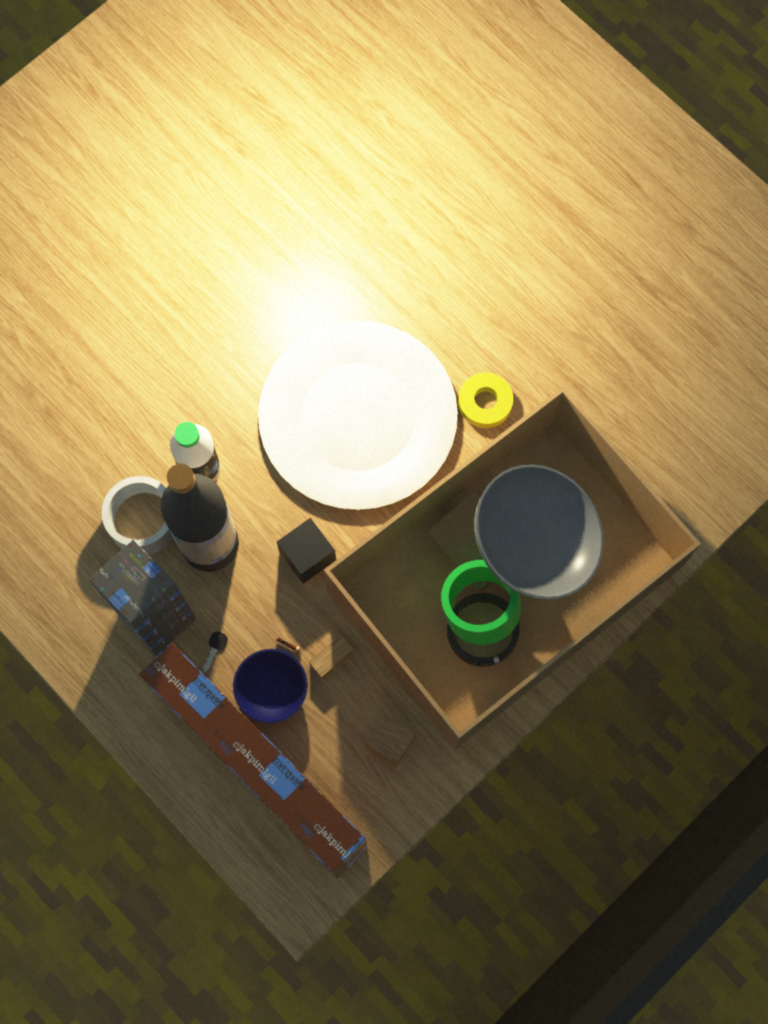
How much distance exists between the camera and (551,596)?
73.31 inches

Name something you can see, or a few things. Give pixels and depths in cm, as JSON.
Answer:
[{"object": "bottle", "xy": [199, 519], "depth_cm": 181.5}, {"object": "key", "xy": [215, 646], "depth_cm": 198.4}]

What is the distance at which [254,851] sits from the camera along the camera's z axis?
1.92 m

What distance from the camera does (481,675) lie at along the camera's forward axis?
77.73 inches

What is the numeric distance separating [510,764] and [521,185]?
1.04 m

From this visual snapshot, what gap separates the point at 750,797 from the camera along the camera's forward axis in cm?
224.8

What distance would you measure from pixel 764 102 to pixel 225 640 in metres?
1.71

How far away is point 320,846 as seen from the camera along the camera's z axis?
173.4 cm

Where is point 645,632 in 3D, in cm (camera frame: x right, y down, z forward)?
(46.3, 21.3, 276.0)

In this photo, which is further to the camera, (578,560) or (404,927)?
(404,927)

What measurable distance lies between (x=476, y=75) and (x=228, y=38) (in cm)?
35.8

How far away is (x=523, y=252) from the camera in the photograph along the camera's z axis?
2133 millimetres

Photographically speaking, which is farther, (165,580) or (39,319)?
(39,319)

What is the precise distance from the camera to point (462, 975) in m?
2.60

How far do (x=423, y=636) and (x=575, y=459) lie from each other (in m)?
0.31

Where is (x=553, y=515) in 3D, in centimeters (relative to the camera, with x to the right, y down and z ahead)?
(21.1, 0.4, 194.3)

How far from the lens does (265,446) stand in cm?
204.3

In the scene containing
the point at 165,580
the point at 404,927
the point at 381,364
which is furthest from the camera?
the point at 404,927
